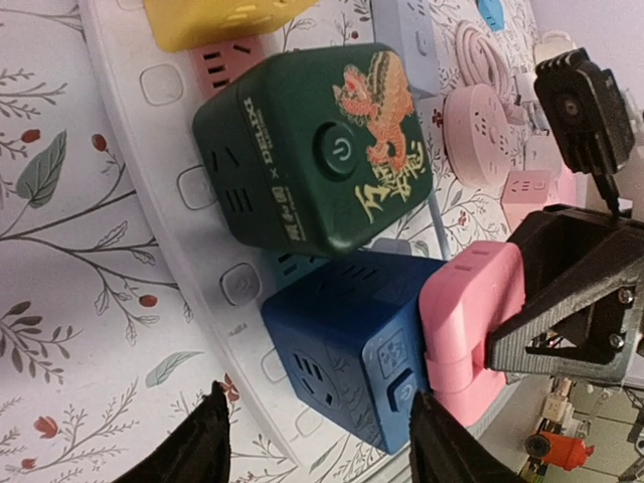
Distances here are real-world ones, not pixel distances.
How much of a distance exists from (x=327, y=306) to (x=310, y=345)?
16mm

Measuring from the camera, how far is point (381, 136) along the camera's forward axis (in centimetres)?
9.5

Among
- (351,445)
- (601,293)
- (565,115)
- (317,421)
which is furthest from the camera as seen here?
(351,445)

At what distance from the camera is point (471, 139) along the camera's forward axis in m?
0.257

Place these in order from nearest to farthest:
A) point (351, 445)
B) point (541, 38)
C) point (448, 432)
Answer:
1. point (448, 432)
2. point (351, 445)
3. point (541, 38)

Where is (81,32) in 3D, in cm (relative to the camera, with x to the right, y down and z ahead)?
(-10.5, -9.0, 10.7)

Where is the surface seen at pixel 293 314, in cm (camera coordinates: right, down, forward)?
(-1.0, 2.8, 12.4)

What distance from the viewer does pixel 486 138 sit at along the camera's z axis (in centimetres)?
27.5

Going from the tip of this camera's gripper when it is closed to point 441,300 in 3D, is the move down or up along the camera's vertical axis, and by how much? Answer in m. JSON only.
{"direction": "up", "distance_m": 0.032}

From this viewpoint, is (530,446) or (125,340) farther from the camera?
(530,446)

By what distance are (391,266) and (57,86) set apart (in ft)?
0.526

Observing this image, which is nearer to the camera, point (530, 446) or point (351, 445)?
point (351, 445)

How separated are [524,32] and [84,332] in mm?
739

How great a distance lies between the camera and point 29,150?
0.330 feet

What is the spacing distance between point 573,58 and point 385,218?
106mm

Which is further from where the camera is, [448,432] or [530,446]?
[530,446]

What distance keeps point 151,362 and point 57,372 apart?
1.76 inches

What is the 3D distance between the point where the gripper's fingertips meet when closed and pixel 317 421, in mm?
87

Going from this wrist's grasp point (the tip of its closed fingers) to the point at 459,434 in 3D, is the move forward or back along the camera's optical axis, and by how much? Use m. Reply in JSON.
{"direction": "back", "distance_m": 0.027}

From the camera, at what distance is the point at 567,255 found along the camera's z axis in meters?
0.147

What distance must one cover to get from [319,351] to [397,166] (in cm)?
6.6

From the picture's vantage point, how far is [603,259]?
0.101 metres

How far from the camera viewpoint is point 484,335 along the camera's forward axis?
0.355 feet

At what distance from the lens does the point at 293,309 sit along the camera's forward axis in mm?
127

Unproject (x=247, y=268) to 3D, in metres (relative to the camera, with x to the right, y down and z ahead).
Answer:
(-0.029, 0.012, 0.134)

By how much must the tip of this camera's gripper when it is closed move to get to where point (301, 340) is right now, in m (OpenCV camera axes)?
(-0.007, -0.015, 0.026)

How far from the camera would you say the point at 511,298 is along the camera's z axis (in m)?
0.118
